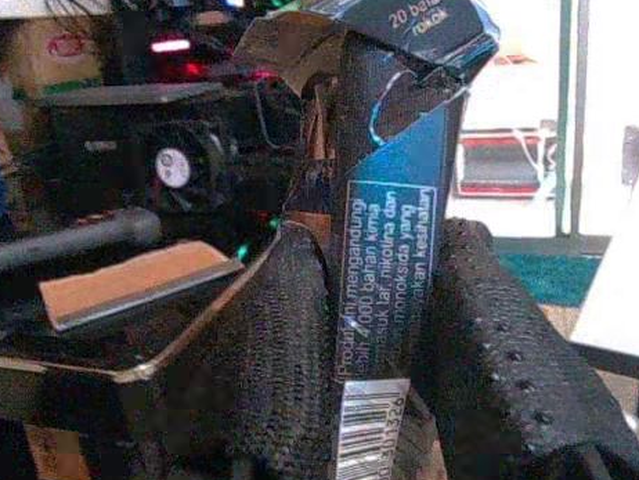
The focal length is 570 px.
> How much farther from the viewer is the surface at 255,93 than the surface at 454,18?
32.2 inches.
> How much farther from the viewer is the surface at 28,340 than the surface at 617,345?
4.6 inches.
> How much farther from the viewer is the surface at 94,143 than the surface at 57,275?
11.7 inches.
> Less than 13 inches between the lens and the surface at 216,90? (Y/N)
N.
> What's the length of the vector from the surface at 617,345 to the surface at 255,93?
27.2 inches.
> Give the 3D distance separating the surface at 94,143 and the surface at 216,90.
8.3 inches.
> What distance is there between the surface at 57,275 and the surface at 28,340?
4.0 inches.
